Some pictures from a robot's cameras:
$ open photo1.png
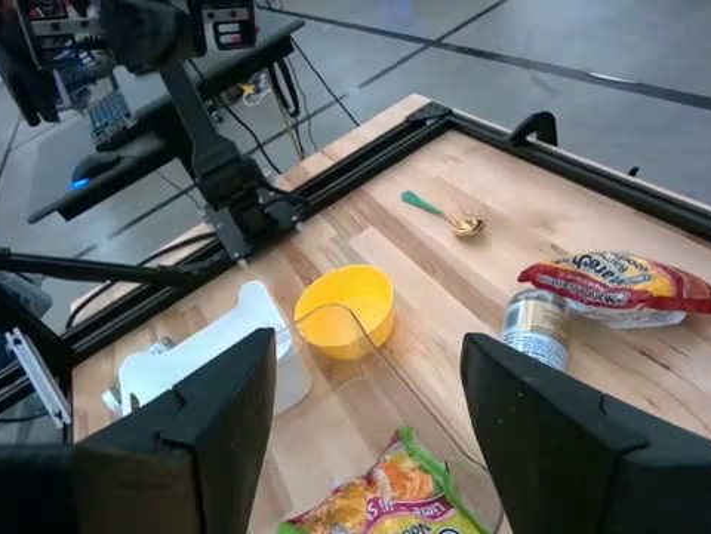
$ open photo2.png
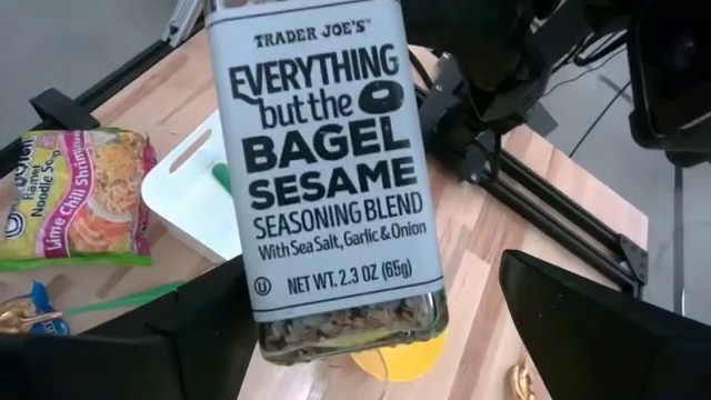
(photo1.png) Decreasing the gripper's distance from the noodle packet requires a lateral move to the right.
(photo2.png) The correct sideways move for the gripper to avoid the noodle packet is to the right.
